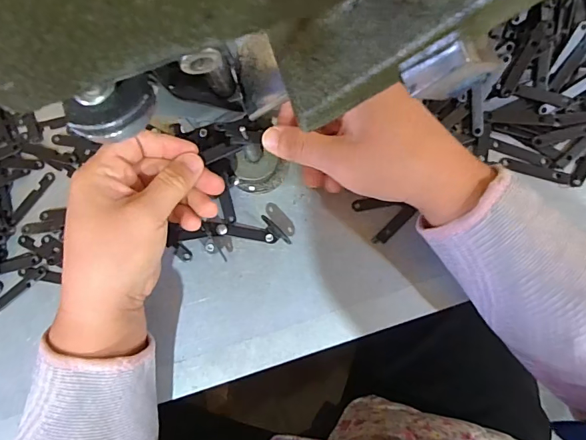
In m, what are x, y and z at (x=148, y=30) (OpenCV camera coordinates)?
(-0.027, -0.035, 0.078)

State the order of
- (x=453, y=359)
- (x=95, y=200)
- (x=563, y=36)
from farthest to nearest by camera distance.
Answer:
(x=453, y=359) > (x=563, y=36) > (x=95, y=200)

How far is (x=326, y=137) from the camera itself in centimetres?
24.6

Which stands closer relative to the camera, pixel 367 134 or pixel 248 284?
pixel 367 134

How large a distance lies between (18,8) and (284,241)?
0.868 feet

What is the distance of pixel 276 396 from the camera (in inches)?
23.49

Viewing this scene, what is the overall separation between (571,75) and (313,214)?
0.699 feet

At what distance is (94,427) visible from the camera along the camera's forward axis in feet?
0.803

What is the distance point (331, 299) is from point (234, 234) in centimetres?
8.8

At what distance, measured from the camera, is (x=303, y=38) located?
0.491 ft

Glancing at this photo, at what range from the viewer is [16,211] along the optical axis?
329mm

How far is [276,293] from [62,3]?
27.0 cm

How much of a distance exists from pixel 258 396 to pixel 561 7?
0.543 m

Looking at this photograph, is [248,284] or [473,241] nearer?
[473,241]

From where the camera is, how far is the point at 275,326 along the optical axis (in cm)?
31.6

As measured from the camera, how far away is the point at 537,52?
0.309 m

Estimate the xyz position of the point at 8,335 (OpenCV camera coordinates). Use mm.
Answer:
(-222, 89, 322)

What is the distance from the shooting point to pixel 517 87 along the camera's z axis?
0.316 meters

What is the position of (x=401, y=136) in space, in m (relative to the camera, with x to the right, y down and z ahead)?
(0.062, -0.048, 0.243)

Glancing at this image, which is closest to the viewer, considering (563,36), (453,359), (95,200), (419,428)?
(95,200)

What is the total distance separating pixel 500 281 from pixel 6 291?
0.355 metres

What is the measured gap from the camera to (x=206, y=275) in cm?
32.1

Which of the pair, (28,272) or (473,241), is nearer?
(473,241)
